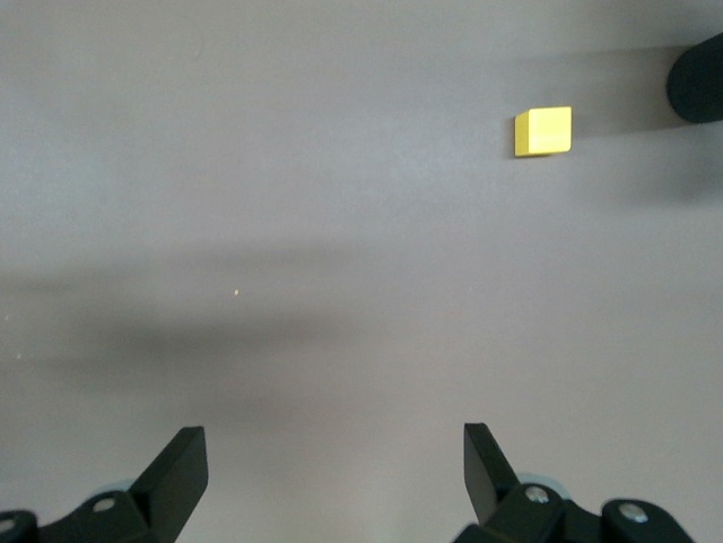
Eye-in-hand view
What's the depth to point x=678, y=93? Give it in centimetres.
53.1
Point x=644, y=267 — depth? Give it in centimetres.
58.0
what is distance of point x=193, y=396 to the camera
Give it in centimetres.
60.5
Quick one: depth of point x=530, y=241? Give it in centimetres.
57.4
Between point x=193, y=396 and point x=318, y=203, how far is it? Give it in centimetres.
31.9
Estimate depth: point x=540, y=453. Give it in centimetres.
62.4
how far apart point x=502, y=371 and point x=644, y=267
Give it in centimetres.
23.5
